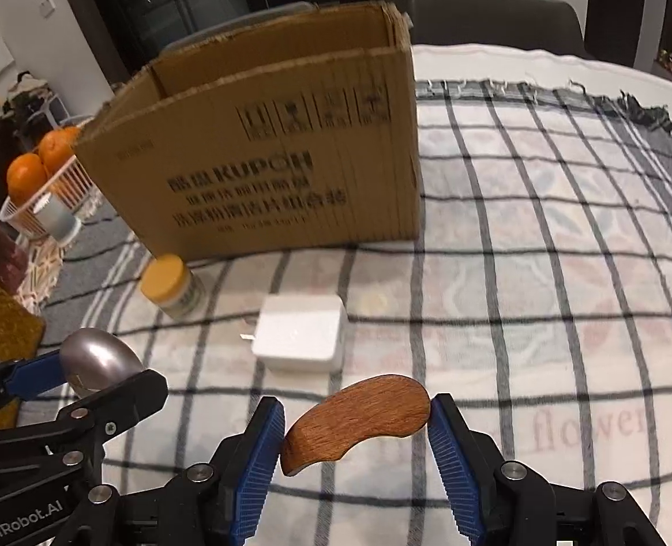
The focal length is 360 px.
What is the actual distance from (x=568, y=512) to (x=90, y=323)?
381mm

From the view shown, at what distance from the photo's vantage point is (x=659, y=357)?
16.6 cm

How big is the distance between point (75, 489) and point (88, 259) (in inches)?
14.82

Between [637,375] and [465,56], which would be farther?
[465,56]

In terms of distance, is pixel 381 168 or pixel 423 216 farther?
pixel 423 216

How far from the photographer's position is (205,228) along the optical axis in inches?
10.28

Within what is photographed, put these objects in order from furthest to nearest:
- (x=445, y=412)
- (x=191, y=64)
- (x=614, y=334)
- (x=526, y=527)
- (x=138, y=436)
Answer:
(x=191, y=64), (x=138, y=436), (x=614, y=334), (x=445, y=412), (x=526, y=527)

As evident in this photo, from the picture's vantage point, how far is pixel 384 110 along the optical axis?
0.17 meters

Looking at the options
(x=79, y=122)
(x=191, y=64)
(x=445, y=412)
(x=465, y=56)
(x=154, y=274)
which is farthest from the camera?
(x=79, y=122)

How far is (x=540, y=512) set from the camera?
5.4 cm

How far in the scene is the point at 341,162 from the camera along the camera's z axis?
0.676 ft

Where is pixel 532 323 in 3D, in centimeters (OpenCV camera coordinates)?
(12.8, 3.0, 20.6)

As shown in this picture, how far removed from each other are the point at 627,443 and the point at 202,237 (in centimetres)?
33.7

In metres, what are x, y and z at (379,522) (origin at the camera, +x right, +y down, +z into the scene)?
(0.022, 0.133, 0.156)

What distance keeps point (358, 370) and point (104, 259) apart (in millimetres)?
317

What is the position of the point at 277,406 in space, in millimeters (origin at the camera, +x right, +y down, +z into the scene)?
(-20, 44, 110)

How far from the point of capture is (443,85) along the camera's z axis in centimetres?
41.9

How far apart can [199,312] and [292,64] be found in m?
0.19

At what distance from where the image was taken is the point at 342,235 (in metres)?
0.26

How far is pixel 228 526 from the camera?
0.198 feet

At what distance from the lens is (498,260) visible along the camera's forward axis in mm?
240

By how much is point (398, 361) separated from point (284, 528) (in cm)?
12.4
